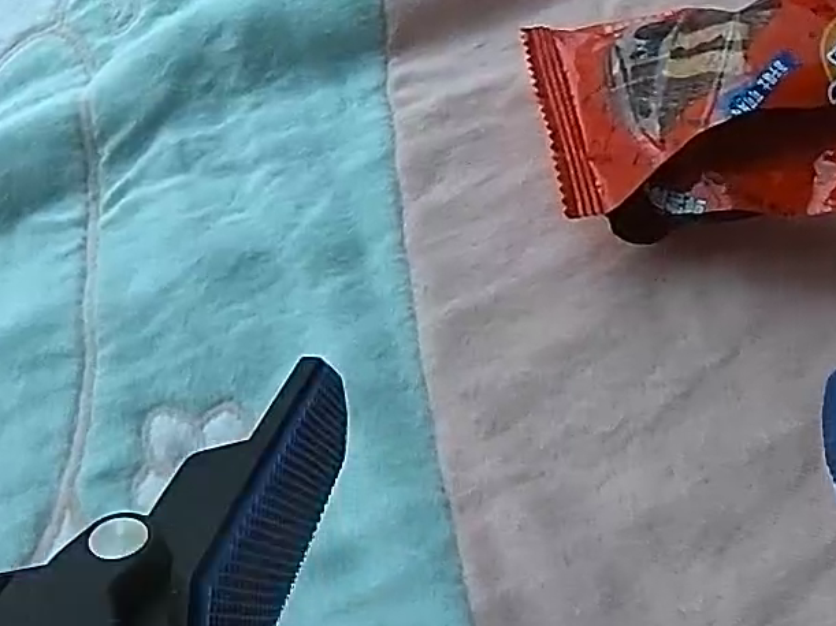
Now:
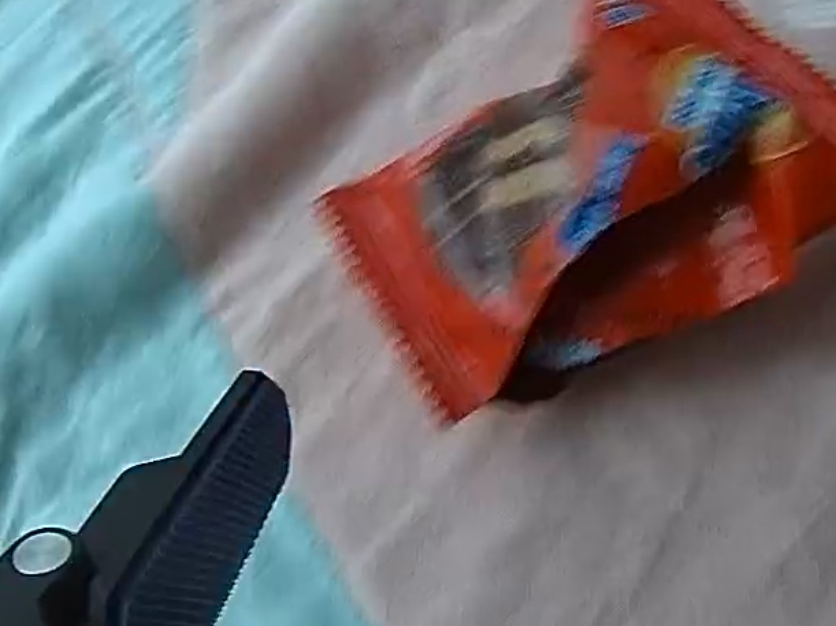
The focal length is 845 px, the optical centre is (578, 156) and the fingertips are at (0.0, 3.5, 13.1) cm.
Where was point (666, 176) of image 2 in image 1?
[811, 92]
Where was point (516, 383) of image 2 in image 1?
[632, 210]
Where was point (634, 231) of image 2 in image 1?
[770, 125]
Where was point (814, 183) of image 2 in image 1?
out of view
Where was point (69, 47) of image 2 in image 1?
out of view
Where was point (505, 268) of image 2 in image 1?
[659, 120]
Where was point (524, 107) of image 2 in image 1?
[715, 16]
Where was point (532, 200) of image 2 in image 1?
[702, 75]
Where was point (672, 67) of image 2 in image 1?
out of view
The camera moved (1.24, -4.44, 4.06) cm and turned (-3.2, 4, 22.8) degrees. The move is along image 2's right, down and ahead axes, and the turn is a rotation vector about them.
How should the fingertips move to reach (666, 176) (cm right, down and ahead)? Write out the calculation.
Match in image 1: (811, 92)
Lens distortion: small
With the camera's turn undone = (811, 92) rotated by (3.2, -4, -22.8) degrees = (700, -27)
Parallax in y = -27 − 176 = -203 px
Pixels from centre = -27 − 156 = -183 px
Depth = (focal length × move down − pixels from centre × move ahead) / parallax = (845 × (-4.44) − (-183) × 4.06) / (-203) = (-3751.8 − (-742.98)) / (-203) = -3008.82 / (-203) = 14.8 cm
Right of the camera = (x − centre x) × depth / focal length = (666 − 578) × 14.8 / 845 = 1.5 cm
Down from the camera = (y − centre y) × depth / focal length = (176 − 156) × 14.8 / 845 = 0.4 cm
From the fingertips = (right, down, depth) − fingertips = (1.5, 0.4, 14.8) − (0.0, 3.5, 13.1) = (1.5, -3.1, 1.7) cm
If I closed now, would that point be between the fingertips? no
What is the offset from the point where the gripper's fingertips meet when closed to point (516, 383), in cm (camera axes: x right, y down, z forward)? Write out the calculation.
Match in image 1: (632, 210)
Lens distortion: small
With the camera's turn undone = (632, 210) rotated by (3.2, -4, -22.8) degrees = (582, 150)
Parallax in y = 150 − 383 = -233 px
Pixels from centre = 150 − 156 = -6 px
Depth = (focal length × move down − pixels from centre × move ahead) / parallax = (845 × (-4.44) − (-6) × 4.06) / (-233) = (-3751.8 − (-24.36)) / (-233) = -3727.44 / (-233) = 16.0 cm
Right of the camera = (x − centre x) × depth / focal length = (516 − 578) × 16.0 / 845 = -1.2 cm
Down from the camera = (y − centre y) × depth / focal length = (383 − 156) × 16.0 / 845 = 4.3 cm
From the fingertips = (right, down, depth) − fingertips = (-1.2, 4.3, 16.0) − (0.0, 3.5, 13.1) = (-1.2, 0.8, 2.9) cm
If I closed now, would that point be between the fingertips? no
